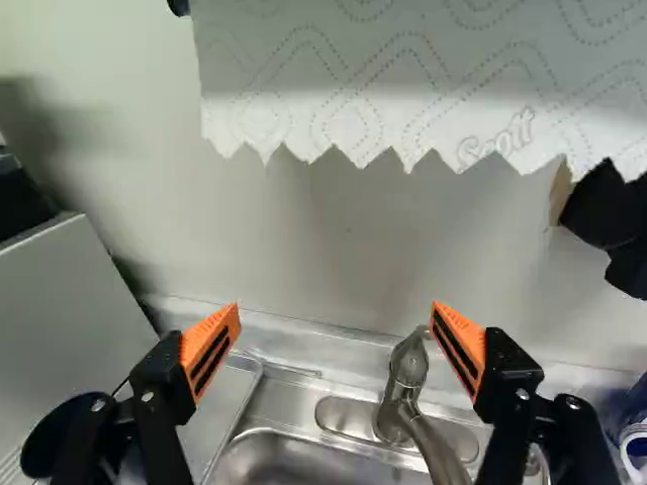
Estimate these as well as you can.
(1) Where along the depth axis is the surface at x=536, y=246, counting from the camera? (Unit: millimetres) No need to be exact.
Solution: 302 millimeters
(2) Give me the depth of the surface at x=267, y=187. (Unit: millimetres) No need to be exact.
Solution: 339 millimeters
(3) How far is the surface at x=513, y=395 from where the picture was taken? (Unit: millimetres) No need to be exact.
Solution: 103 millimeters
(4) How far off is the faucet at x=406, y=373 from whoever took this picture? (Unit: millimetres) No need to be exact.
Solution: 300 millimeters
